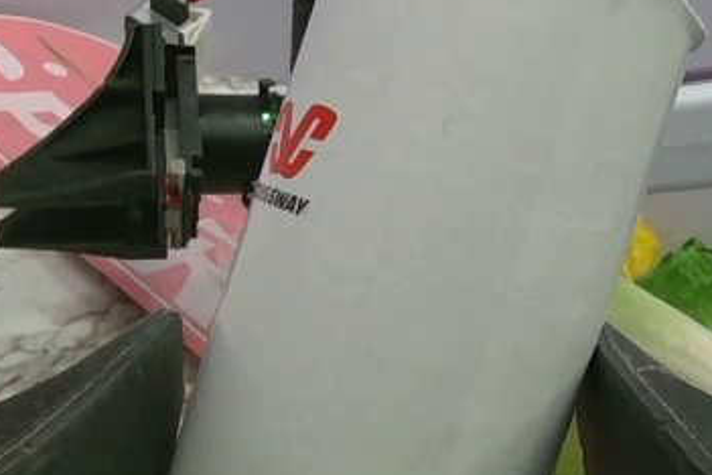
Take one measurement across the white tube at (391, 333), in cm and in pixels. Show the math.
Actual span ≈ 5.5 cm
Opposite edges: (229, 283), (574, 390)
Span in the image = √((574 - 229)² + (390 - 283)²) = 361 px
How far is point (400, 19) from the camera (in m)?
0.111
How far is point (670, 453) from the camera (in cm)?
9.4
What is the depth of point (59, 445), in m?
0.093
